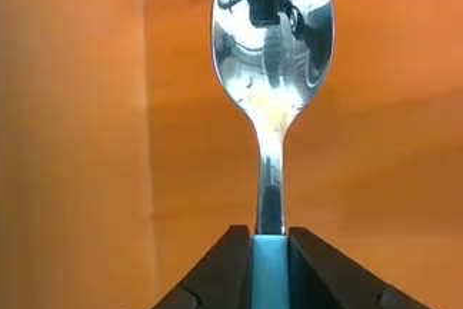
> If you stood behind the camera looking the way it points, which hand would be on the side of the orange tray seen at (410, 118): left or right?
Right
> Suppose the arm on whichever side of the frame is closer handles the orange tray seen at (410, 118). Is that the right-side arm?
Yes
